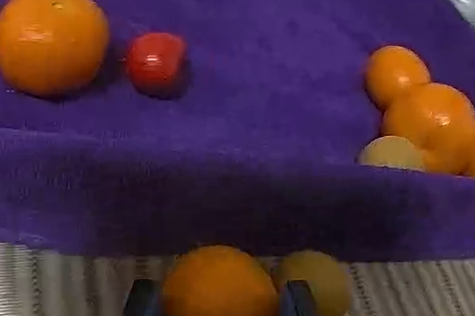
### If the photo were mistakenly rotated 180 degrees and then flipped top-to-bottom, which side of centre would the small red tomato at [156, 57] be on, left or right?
right

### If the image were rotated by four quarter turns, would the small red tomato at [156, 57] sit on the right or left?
left

